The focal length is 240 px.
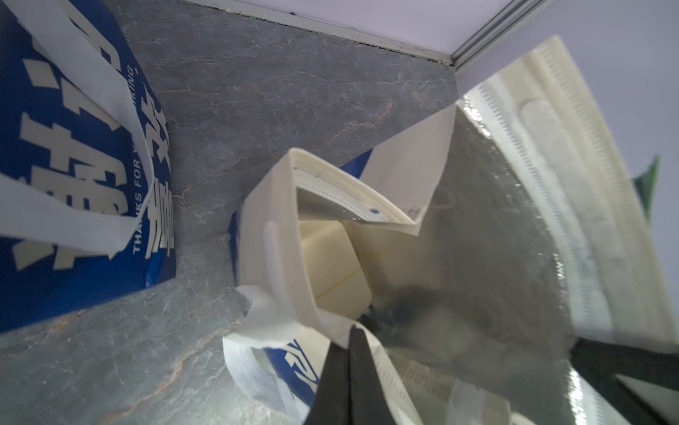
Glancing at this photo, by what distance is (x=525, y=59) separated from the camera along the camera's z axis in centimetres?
8.5

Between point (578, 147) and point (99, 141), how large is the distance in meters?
0.24

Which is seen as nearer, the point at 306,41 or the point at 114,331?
the point at 114,331

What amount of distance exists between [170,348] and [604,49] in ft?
2.46

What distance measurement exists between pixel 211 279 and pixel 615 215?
0.34 m

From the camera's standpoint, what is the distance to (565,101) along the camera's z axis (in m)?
0.08

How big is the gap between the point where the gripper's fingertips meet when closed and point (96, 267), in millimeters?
152

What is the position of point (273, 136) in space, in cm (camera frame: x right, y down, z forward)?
(-10.2, -10.2, 35.3)

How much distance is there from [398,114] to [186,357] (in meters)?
0.48

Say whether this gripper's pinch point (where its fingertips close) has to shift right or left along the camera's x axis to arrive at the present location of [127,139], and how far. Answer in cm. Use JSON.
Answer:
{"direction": "left", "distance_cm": 15.6}

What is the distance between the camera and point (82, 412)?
0.744 feet

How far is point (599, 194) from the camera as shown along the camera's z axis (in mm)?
85

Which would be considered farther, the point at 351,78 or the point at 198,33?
the point at 351,78

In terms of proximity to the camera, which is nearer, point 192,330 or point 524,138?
point 524,138

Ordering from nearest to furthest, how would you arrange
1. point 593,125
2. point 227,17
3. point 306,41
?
point 593,125, point 227,17, point 306,41

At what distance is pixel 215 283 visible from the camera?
291 mm

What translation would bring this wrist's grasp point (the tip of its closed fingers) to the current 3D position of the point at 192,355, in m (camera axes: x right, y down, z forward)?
(-0.170, 0.104, 0.175)

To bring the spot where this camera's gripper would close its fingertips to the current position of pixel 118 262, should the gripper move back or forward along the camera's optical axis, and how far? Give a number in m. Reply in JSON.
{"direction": "forward", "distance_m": 0.060}

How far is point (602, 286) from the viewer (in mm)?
94

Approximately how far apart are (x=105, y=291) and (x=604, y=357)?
0.26m

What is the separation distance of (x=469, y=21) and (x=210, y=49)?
509 millimetres

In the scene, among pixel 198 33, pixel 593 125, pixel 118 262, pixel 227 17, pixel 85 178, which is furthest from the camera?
pixel 227 17

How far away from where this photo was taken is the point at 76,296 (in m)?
0.13

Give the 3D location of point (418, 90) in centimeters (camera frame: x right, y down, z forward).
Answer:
(16.4, -23.8, 50.9)

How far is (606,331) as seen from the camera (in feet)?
0.34

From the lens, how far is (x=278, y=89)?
0.37 meters

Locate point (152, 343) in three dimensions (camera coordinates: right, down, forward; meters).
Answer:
(-0.205, 0.135, 0.257)
